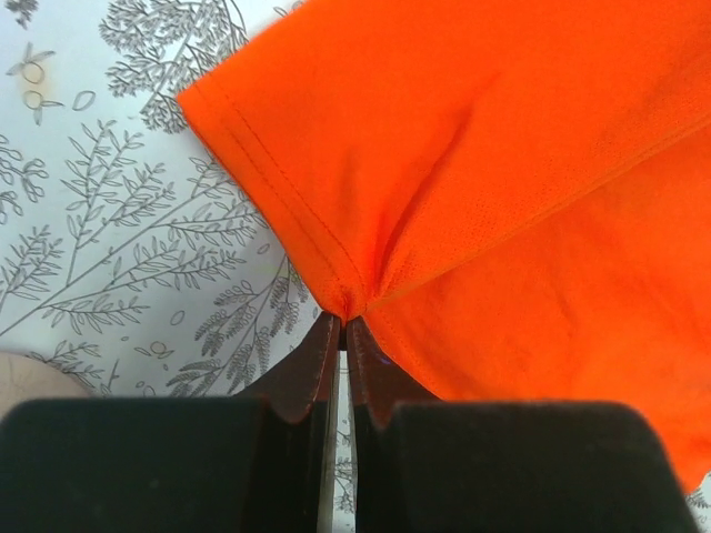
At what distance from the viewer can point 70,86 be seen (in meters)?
0.154

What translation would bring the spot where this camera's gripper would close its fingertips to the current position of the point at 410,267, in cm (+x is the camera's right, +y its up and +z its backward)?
(2.5, 1.9, -1.4)

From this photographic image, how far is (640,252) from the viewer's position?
0.191 m

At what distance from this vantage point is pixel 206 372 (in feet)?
0.635

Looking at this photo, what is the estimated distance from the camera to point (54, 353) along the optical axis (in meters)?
0.181

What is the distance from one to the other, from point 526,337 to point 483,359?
21 millimetres

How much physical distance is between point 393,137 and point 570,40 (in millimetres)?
78

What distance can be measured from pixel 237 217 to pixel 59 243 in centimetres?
6.9

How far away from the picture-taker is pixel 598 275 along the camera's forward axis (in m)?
0.190

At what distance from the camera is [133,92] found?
157 mm

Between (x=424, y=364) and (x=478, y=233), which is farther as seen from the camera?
(x=424, y=364)

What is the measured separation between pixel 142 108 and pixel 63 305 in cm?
8.6

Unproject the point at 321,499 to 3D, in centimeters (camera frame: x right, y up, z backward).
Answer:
(-0.4, -3.4, -6.5)

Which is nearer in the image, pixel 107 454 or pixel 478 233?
pixel 107 454

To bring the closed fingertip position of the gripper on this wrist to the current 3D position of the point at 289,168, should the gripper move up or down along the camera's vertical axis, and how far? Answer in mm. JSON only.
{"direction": "up", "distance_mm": 57}

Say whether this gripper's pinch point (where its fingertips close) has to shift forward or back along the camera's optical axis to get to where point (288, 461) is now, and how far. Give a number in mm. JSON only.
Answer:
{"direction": "back", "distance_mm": 104}

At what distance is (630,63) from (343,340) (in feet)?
0.520

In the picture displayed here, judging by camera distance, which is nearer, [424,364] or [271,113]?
[271,113]

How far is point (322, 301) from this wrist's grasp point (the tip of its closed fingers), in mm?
12

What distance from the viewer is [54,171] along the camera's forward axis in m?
0.161

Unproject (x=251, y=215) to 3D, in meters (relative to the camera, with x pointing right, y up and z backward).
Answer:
(-0.038, 0.022, -0.176)

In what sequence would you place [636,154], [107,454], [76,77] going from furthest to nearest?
[636,154] → [76,77] → [107,454]

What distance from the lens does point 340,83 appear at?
0.162 metres

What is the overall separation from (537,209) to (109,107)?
166 millimetres

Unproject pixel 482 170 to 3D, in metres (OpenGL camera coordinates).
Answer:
(0.052, 0.039, -0.167)

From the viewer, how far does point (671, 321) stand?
19.9cm

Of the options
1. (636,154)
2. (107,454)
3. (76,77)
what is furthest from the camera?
(636,154)
